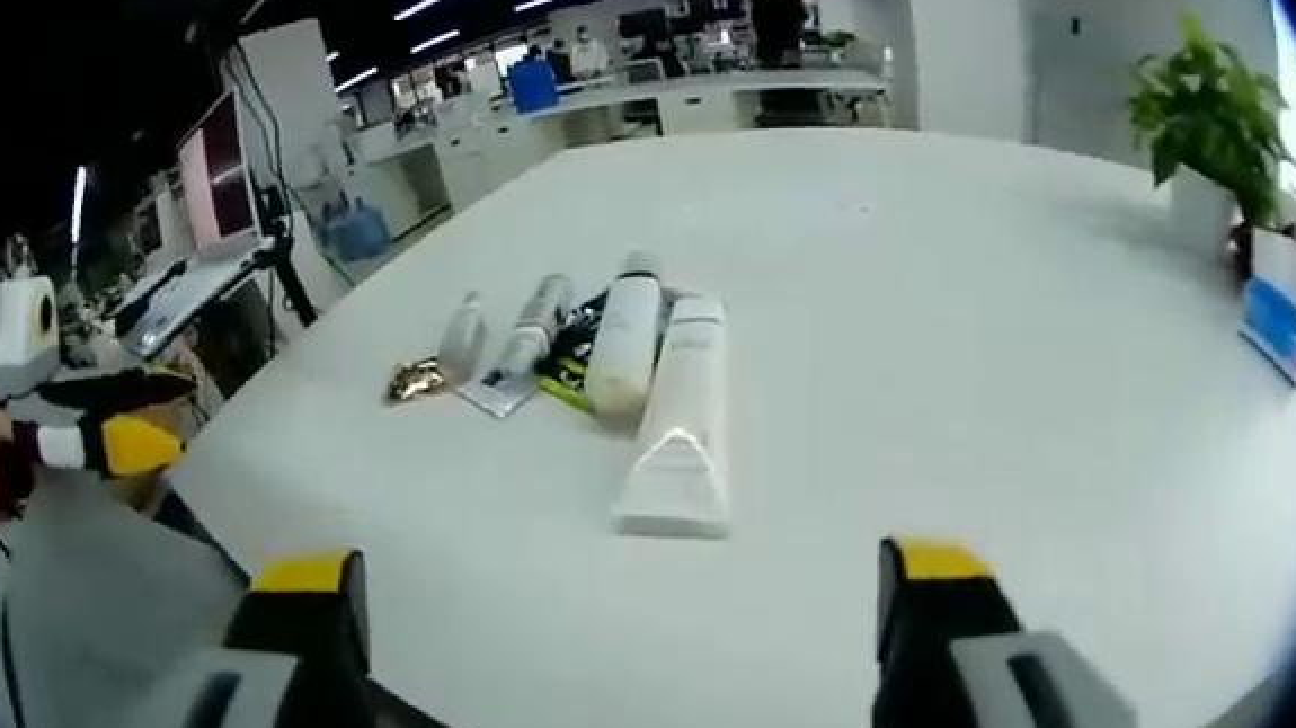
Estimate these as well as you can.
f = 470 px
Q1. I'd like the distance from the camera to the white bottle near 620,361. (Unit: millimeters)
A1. 301

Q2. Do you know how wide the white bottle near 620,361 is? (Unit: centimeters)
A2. 4.1

